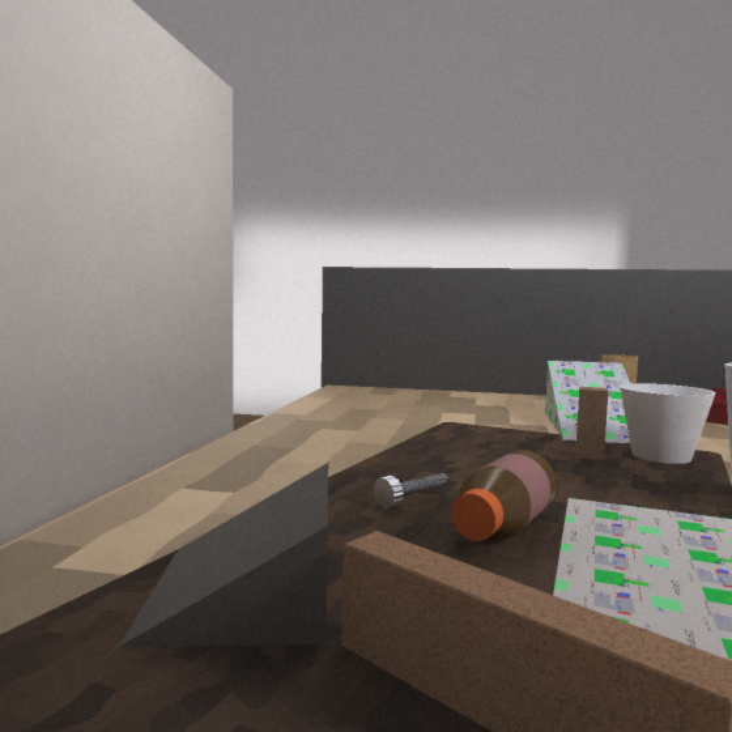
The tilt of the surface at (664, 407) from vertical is 13°.
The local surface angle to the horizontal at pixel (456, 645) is 90°.
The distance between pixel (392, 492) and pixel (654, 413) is 12.4 in.
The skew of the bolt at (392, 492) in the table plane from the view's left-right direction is 39°.
